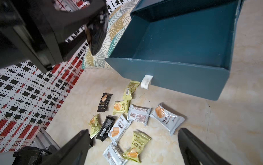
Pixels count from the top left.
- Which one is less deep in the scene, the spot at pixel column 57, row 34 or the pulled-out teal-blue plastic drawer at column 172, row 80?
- The spot at pixel column 57, row 34
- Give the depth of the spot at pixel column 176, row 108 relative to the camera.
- 28.8 centimeters
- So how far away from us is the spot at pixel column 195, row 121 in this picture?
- 24.9 centimeters
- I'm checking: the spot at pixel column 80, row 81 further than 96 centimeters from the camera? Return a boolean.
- False
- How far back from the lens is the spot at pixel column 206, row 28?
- 17.6 centimeters
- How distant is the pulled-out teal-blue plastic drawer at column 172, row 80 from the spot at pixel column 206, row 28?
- 12.7 centimeters
